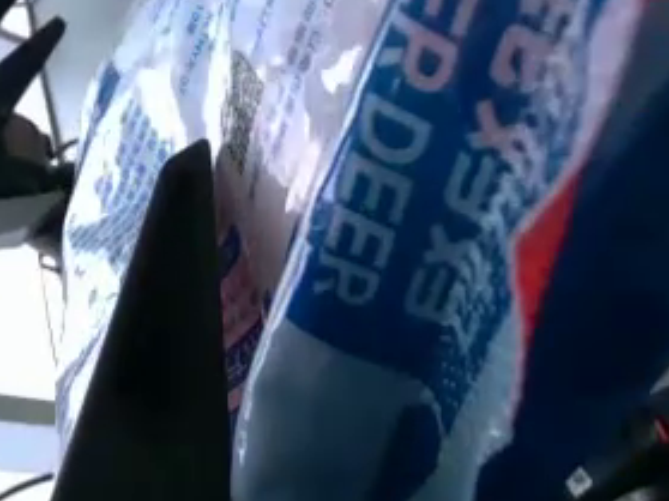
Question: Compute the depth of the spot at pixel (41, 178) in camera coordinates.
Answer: Roughly 0.552 m from the viewpoint.

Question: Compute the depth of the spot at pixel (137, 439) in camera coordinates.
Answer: Roughly 0.074 m from the viewpoint.

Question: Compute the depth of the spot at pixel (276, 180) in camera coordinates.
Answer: Roughly 0.092 m from the viewpoint.

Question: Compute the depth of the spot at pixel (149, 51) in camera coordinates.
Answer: Roughly 0.127 m from the viewpoint.

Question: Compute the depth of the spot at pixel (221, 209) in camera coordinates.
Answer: Roughly 0.102 m from the viewpoint.

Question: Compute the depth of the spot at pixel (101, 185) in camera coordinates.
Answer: Roughly 0.132 m from the viewpoint.

